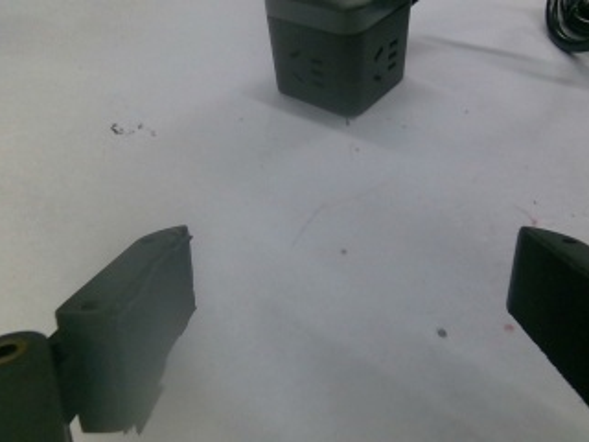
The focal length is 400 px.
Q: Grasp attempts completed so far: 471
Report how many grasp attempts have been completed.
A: 471 grasp attempts
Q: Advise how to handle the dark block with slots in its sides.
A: Grip it gently by its flat sides and keep anything from being pushed into the slots.
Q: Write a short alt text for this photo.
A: Open dark gripper jaws over a marked white surface, with a dark slotted block and a coil of black cable in the background.
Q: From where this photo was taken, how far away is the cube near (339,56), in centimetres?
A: 19.0 cm
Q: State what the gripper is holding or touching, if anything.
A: The gripper isn't visibly holding anything; its jaws are open with an empty gap between them.
